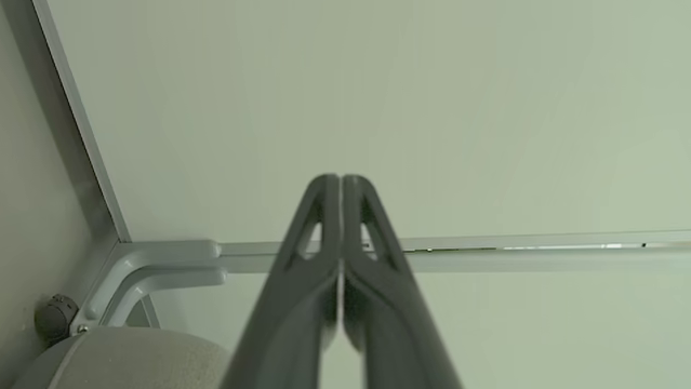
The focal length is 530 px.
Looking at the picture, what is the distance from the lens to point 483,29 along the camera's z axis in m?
0.691

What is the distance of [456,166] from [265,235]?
0.339 metres

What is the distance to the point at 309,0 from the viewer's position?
672 millimetres

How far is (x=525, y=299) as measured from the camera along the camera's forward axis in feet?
3.201

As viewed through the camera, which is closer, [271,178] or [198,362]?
[198,362]

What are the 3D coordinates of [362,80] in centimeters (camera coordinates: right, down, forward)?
(2.5, -16.1, 73.7)

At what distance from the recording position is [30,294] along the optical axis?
76.5 centimetres

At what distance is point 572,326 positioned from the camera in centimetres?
101.1

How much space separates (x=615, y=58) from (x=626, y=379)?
70.1 centimetres

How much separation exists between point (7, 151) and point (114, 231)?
1.066 feet

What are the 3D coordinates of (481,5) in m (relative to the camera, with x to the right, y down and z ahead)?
(0.175, -0.243, 0.671)

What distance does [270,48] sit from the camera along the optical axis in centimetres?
71.1

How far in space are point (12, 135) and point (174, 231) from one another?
29.9 centimetres

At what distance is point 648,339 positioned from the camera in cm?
102.4

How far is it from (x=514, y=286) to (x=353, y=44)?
0.530 m

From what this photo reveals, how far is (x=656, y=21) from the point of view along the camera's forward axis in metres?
0.676

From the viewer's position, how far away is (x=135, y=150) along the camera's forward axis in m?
0.813

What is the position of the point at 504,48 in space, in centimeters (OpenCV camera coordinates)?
(21.3, -19.7, 70.5)

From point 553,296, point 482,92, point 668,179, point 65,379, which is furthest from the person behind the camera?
point 553,296

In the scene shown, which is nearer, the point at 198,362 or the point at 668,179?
the point at 198,362

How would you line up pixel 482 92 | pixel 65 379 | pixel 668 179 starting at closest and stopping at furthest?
pixel 65 379 < pixel 482 92 < pixel 668 179

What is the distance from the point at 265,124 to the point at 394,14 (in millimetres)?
247

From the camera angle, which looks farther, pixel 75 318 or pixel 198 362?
pixel 75 318
